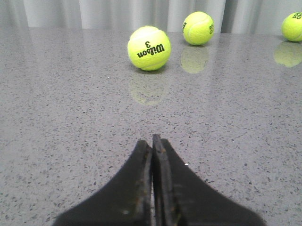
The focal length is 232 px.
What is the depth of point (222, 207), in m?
0.062
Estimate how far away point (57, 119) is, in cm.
24.4
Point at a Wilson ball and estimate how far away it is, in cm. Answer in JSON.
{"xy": [149, 47], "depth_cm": 32.8}
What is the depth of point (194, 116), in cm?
25.5
